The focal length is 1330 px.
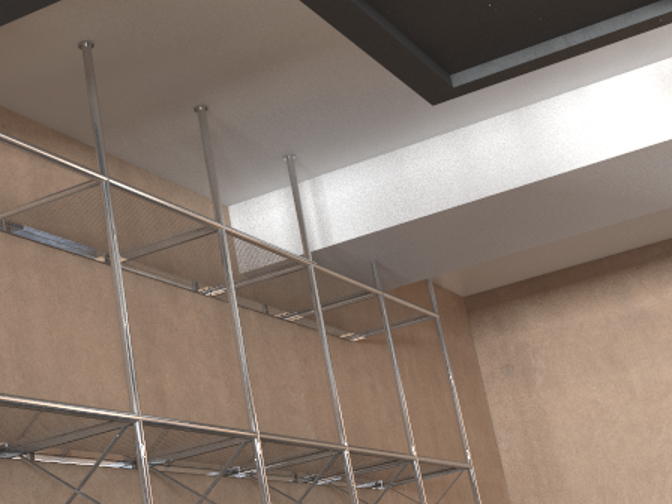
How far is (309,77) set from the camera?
3656 mm

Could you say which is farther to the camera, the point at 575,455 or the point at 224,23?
the point at 575,455

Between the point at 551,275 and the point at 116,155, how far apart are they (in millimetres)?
3244

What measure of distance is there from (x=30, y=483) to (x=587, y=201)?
214 cm

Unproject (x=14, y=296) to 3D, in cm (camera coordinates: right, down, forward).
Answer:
(-80, 11, 328)

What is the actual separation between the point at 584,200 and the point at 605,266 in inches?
86.8

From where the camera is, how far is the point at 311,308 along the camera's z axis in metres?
4.69

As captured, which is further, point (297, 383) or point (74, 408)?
point (297, 383)

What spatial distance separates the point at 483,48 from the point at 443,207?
74.8 inches

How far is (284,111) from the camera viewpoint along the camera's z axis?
386cm

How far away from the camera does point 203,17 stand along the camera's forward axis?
3.19 meters

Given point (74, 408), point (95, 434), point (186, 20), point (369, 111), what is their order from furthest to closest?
point (369, 111) > point (186, 20) > point (95, 434) > point (74, 408)

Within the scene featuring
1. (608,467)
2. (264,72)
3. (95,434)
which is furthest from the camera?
(608,467)

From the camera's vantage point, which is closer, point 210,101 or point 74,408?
point 74,408

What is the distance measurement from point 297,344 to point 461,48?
2563mm

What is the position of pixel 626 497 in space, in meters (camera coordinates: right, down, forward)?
(1.33, 1.12, 6.32)

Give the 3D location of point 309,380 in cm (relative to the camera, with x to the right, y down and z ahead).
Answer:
(-10, 45, 478)

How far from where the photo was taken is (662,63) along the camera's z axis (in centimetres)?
403

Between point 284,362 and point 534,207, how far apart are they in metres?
1.01

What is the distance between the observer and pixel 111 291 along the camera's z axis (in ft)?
12.2

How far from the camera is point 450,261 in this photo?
4849 millimetres

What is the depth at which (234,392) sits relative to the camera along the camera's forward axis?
423 cm

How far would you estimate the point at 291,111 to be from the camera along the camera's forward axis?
12.7ft
